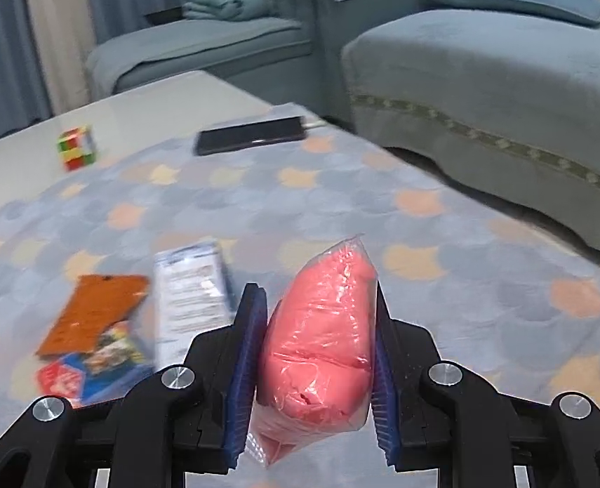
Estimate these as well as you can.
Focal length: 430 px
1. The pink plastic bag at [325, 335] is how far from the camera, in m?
0.100 m from the camera.
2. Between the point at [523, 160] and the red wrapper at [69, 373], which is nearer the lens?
It's the red wrapper at [69, 373].
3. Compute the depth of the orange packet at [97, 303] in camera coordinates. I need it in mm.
Its depth is about 356 mm.
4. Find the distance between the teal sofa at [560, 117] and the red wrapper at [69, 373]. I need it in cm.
Somewhere around 93.4 cm.
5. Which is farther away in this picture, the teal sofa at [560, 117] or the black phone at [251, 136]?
I think the teal sofa.
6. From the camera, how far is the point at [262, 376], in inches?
Maybe 3.8 in.
